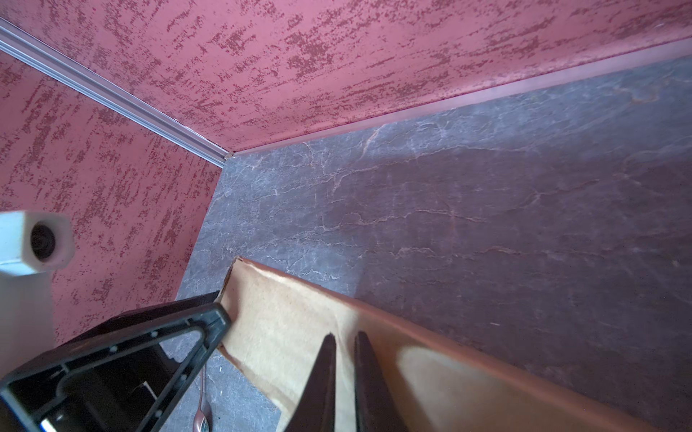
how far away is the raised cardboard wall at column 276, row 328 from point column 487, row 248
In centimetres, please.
19.3 centimetres
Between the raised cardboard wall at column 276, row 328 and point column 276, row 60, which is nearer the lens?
The raised cardboard wall at column 276, row 328
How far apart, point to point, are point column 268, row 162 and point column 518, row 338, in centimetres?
45.1 centimetres
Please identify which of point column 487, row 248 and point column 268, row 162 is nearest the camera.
Point column 487, row 248
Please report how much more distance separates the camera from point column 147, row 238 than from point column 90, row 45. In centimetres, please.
16.4 centimetres
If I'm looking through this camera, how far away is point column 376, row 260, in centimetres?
28.0 centimetres
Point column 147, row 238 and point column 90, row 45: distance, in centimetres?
34.4 centimetres
